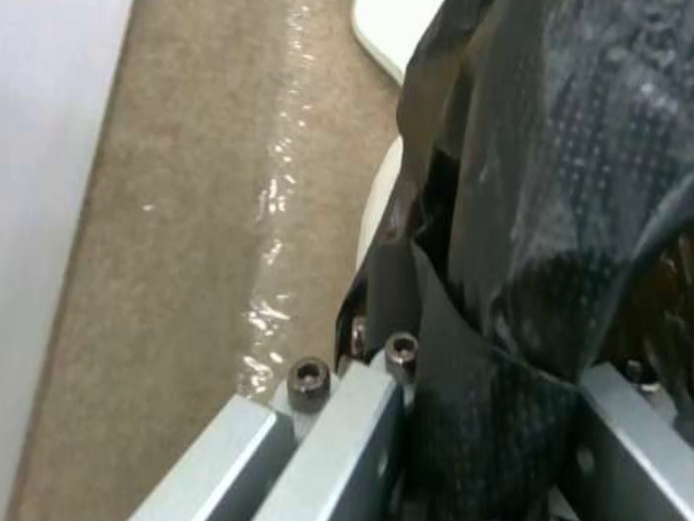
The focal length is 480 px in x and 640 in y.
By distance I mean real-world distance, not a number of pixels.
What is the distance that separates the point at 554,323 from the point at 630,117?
0.083 ft

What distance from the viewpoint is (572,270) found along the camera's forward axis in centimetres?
6.8

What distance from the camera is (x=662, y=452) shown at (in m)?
0.07

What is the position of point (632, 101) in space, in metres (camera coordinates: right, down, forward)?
(0.040, -0.017, 0.063)

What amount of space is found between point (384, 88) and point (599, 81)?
1.292ft

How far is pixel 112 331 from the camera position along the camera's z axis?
0.39 meters

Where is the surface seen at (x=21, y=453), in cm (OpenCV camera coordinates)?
(-21.8, 9.7, 34.7)

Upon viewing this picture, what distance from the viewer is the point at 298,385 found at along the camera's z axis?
0.10m

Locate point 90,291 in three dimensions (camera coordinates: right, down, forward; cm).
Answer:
(-19.9, 1.7, 39.6)

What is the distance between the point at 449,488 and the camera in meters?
0.09

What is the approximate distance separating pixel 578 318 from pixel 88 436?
0.38m

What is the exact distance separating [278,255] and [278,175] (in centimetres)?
5.5

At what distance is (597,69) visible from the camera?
0.06 meters

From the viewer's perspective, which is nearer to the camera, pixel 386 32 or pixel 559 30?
pixel 559 30

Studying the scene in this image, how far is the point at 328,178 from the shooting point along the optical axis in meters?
0.42

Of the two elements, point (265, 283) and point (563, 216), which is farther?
point (265, 283)

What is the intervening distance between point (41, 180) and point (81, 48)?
0.09m

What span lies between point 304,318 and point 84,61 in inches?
8.81

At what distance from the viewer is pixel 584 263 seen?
67 mm

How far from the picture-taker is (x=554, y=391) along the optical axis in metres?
0.08

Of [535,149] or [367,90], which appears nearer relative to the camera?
[535,149]
